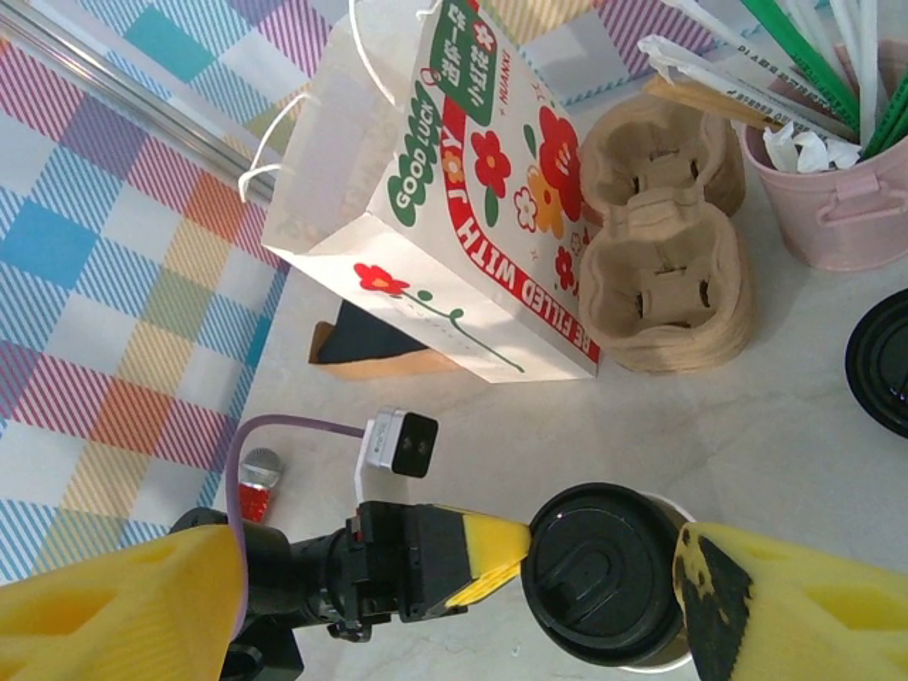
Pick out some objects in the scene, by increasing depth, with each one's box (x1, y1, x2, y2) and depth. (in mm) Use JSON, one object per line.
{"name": "black cup lid", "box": [522, 484, 682, 667], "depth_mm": 277}
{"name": "black cup lid", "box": [846, 291, 908, 437], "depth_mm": 323}
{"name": "pink bucket", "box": [743, 43, 908, 271], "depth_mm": 327}
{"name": "green straw", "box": [742, 0, 860, 131], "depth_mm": 333}
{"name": "cardboard cup holder", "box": [580, 96, 756, 373], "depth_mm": 408}

